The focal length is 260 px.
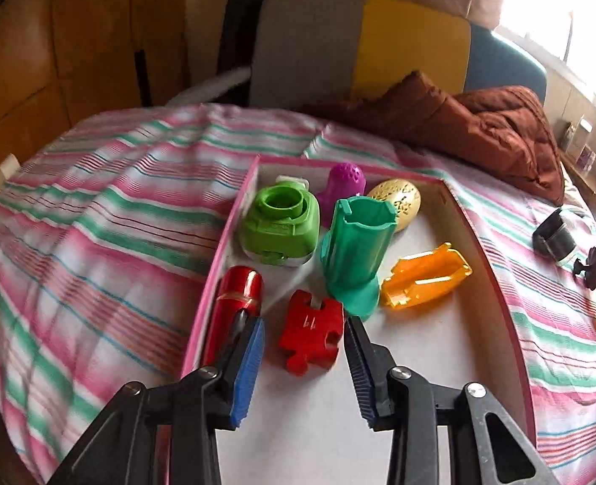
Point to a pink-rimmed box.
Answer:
(499,296)

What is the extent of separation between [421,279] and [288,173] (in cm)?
14.7

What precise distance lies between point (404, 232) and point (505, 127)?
0.407m

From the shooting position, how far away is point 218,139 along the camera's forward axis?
320 millimetres

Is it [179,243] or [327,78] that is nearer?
[179,243]

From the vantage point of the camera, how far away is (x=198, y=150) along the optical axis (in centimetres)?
29.3

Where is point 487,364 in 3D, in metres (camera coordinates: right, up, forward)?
(0.127, -0.080, 0.126)

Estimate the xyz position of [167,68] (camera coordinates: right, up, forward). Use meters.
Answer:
(-0.614, 0.818, 0.905)

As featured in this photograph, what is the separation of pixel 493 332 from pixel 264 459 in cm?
16.2

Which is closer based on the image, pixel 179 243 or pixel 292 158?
pixel 179 243

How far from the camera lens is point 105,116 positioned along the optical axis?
0.474 metres

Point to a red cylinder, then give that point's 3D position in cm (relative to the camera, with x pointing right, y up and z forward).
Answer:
(236, 304), at (-3.2, -3.2, 13.0)

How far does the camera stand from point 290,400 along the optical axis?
118 mm

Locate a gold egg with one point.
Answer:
(398,201)

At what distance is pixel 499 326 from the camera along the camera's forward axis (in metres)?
0.129

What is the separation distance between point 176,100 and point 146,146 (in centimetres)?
32.9

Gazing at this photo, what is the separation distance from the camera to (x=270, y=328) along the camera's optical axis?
0.147 metres

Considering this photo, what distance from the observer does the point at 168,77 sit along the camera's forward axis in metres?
0.946

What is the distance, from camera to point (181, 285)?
17.0 centimetres

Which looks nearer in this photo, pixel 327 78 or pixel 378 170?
pixel 378 170

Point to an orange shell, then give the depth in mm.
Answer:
[426,281], 144 mm

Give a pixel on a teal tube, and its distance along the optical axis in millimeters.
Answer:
(358, 249), 140 millimeters
